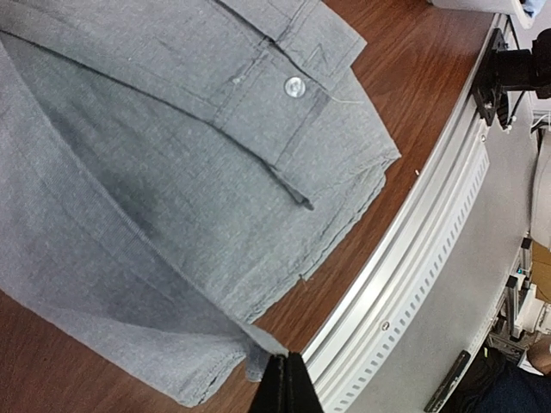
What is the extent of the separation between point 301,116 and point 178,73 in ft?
0.247

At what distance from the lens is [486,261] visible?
1.348ft

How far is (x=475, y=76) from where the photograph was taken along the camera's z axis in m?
0.297

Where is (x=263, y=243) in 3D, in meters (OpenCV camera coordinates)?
(-0.012, 0.017, 0.174)

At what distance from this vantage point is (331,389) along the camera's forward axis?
25.4cm

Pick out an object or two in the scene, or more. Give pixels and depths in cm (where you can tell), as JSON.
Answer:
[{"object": "metal rail", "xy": [405, 258], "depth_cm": 26.8}, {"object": "hem", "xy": [258, 345]}]

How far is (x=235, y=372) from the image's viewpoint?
193 mm

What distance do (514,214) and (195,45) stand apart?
0.632 m

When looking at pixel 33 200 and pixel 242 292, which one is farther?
pixel 242 292

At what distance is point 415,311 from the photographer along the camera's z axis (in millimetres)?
301

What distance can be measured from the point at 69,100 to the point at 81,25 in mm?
38

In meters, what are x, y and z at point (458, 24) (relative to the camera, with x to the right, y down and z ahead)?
(0.221, -0.240, 0.264)

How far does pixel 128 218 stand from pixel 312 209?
111 millimetres

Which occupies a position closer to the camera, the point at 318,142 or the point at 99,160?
the point at 99,160

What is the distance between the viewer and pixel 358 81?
0.654 ft

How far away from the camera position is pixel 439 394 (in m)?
0.434

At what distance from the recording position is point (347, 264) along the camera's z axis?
0.228 m
